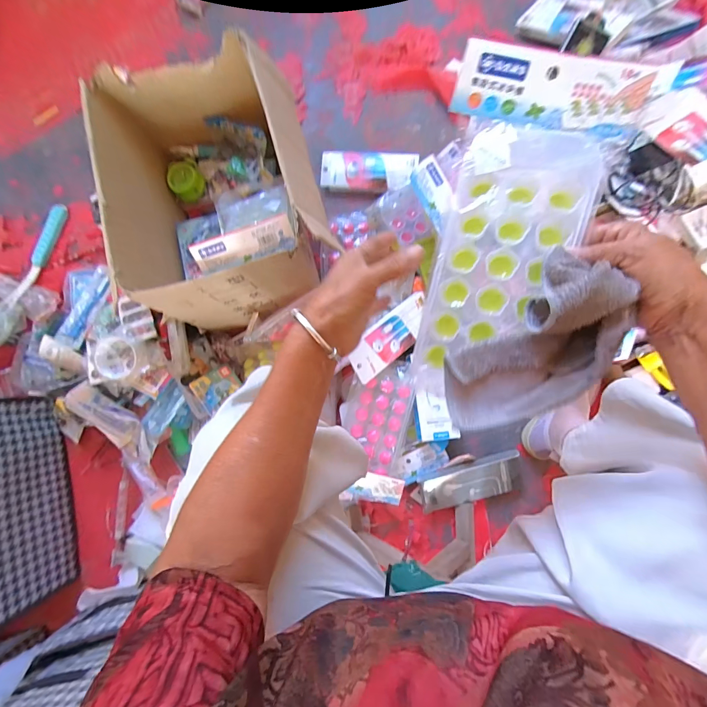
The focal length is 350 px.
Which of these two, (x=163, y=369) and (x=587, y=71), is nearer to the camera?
(x=587, y=71)

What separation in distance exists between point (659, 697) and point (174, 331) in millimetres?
740

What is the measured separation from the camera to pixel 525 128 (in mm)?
309

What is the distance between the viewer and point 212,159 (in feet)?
2.373

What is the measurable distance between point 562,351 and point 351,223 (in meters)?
0.554

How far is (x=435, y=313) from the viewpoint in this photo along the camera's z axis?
350mm

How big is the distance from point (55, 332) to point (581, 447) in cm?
96.7

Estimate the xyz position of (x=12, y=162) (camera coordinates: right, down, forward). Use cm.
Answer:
(-84.4, -47.2, 86.7)

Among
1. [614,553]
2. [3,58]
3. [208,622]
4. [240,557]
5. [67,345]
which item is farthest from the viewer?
[3,58]

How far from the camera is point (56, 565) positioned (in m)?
0.716

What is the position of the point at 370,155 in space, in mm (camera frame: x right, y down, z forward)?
(38, -436, 771)

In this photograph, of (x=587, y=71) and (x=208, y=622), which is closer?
(x=208, y=622)

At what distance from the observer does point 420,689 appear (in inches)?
7.08

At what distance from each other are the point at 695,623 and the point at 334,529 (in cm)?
29.3

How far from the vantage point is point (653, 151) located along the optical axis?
56.8 centimetres

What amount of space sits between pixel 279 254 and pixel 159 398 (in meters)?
0.415

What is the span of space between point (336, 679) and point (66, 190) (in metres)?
1.153

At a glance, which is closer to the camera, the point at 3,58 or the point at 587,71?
the point at 587,71

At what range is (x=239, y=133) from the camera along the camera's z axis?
2.262ft

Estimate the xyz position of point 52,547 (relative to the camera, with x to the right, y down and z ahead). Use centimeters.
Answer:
(-61.5, 39.8, 71.6)

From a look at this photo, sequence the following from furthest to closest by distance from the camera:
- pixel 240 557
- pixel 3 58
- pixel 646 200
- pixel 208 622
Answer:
pixel 3 58 > pixel 646 200 > pixel 240 557 > pixel 208 622

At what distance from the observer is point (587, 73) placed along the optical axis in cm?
28.8

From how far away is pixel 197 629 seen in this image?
201 millimetres
